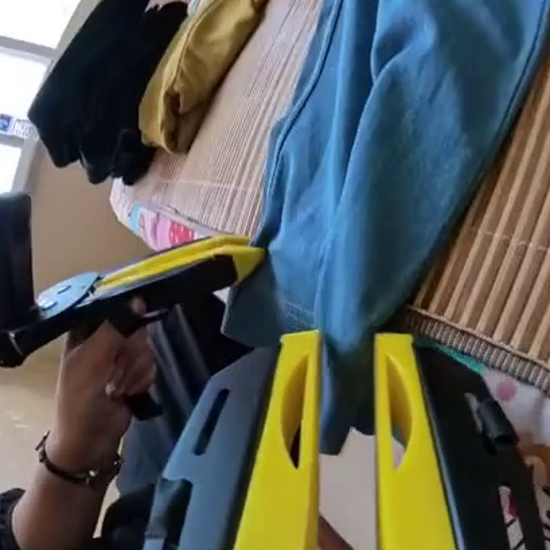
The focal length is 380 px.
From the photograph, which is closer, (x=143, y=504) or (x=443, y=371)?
(x=443, y=371)

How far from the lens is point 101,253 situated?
1.545 m

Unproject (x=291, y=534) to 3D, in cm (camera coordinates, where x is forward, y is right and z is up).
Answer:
(5.7, 0.1, -4.6)

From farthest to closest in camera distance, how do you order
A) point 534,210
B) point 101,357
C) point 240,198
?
point 240,198 > point 101,357 > point 534,210

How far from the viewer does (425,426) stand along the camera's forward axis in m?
0.076

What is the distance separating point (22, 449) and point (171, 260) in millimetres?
1166

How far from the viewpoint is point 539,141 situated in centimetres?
14.0

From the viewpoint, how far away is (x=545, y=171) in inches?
5.31

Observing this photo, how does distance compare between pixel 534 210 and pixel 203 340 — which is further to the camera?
pixel 203 340

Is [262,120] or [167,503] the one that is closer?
[167,503]

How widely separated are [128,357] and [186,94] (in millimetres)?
410

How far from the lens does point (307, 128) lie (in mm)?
253

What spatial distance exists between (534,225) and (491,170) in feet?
0.122

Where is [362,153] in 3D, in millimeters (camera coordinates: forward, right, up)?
(176, 40, 59)

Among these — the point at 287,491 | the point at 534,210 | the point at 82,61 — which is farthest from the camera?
the point at 82,61

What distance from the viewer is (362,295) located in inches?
6.55

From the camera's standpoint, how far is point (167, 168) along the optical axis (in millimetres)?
641

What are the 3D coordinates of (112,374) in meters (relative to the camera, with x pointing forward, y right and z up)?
(0.259, -0.121, -0.067)

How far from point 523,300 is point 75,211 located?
1.646 metres

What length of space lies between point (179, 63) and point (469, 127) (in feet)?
1.638

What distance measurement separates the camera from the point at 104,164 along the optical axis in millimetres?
778

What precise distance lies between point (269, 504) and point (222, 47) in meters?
0.581

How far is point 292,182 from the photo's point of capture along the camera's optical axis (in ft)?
0.815
